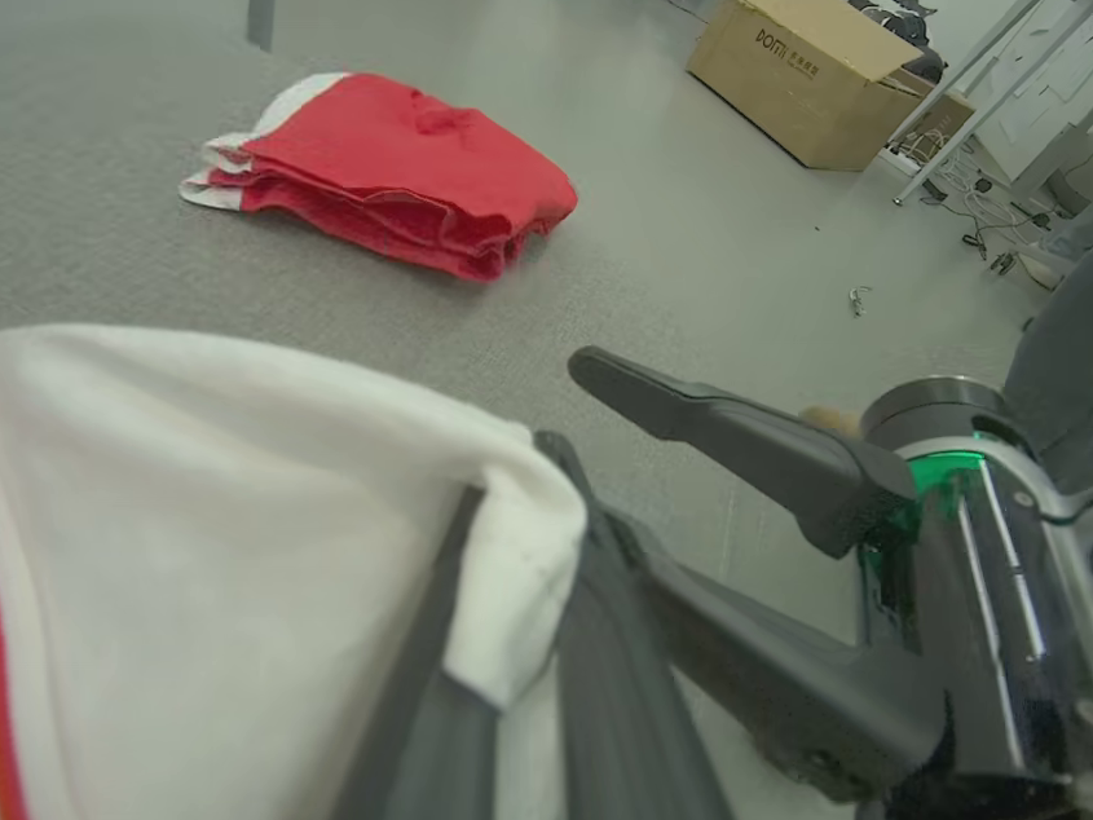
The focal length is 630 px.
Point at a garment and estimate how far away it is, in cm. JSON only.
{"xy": [396, 168], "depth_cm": 29.2}
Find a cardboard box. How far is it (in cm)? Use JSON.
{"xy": [798, 58], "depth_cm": 208.6}
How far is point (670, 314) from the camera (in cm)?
40.6
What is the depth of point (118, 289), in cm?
23.5
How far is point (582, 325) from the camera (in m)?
0.351
